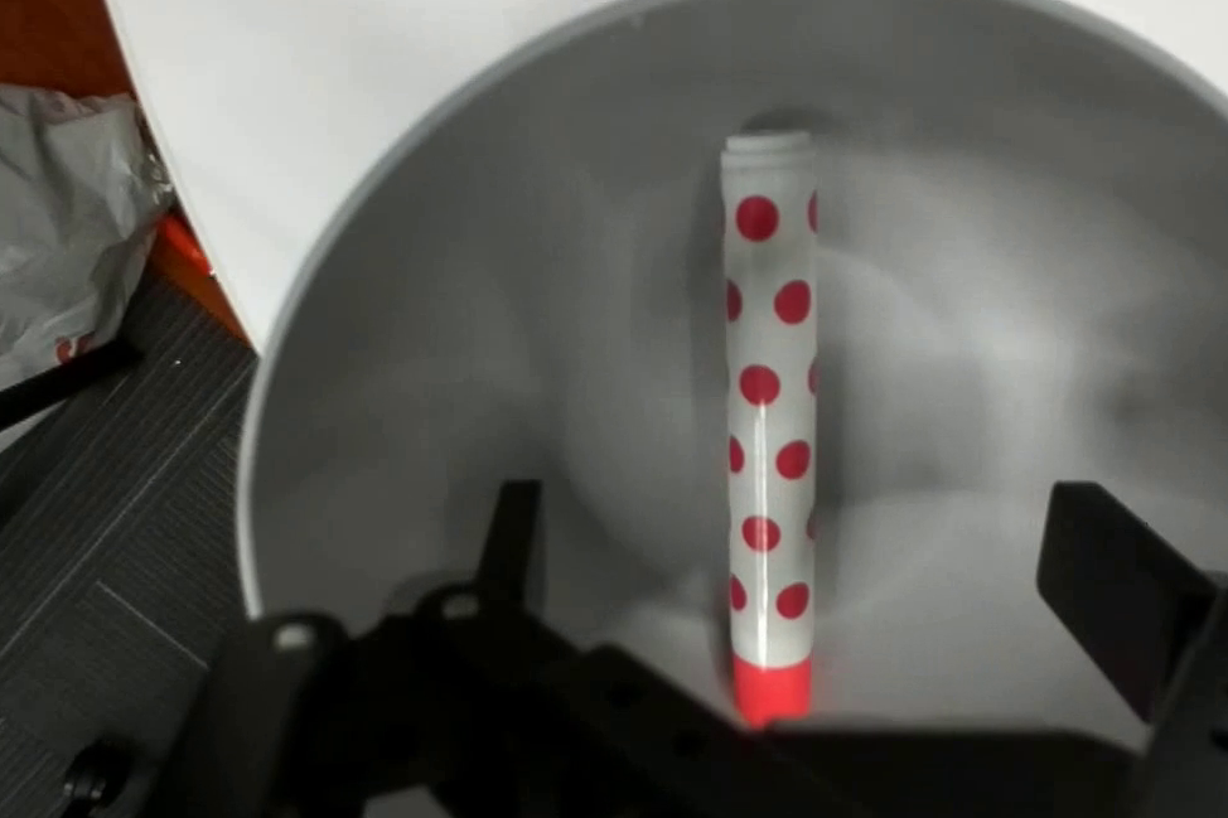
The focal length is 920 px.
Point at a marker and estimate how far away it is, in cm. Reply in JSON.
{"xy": [769, 422], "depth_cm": 18.1}
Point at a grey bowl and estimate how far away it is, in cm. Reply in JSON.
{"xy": [395, 333], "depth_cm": 14.4}
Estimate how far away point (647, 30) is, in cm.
11.8
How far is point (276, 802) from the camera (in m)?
0.08
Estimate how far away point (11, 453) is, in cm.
101.3
